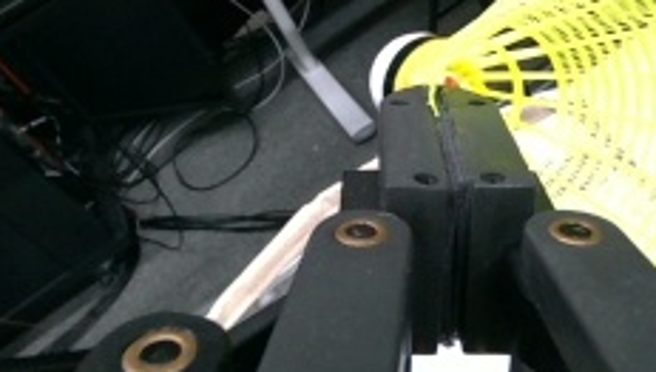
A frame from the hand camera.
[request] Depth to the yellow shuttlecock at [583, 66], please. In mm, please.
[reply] 163
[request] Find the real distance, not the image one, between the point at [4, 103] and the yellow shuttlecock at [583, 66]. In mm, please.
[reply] 1854
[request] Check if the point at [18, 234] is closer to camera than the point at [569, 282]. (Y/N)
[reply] N
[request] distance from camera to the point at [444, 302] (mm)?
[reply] 91
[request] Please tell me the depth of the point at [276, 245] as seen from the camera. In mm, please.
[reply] 245
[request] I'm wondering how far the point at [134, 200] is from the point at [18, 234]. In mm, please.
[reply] 398
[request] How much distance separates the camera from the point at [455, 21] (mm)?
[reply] 1649
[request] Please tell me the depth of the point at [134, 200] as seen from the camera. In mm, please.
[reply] 1803
